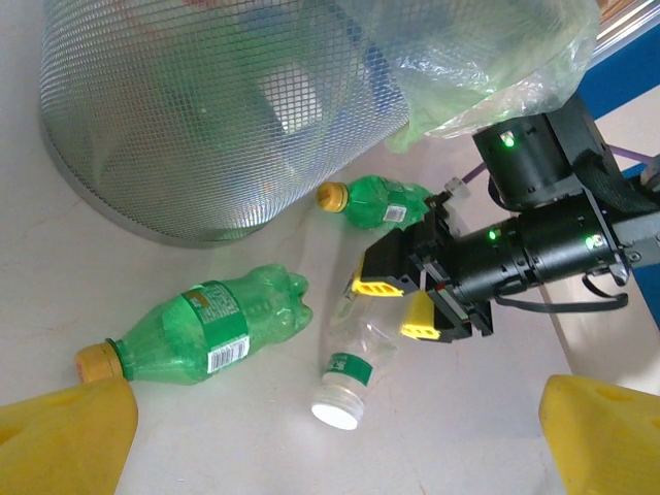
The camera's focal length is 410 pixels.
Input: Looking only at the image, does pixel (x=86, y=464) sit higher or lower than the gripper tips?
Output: Lower
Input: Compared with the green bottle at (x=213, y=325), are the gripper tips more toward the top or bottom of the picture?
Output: Bottom
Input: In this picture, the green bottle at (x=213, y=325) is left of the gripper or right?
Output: Left
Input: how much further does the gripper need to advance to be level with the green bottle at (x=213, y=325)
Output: 13.8 cm
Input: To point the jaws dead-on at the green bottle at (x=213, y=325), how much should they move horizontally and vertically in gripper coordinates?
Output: Left by 7.6 cm, down by 8.2 cm
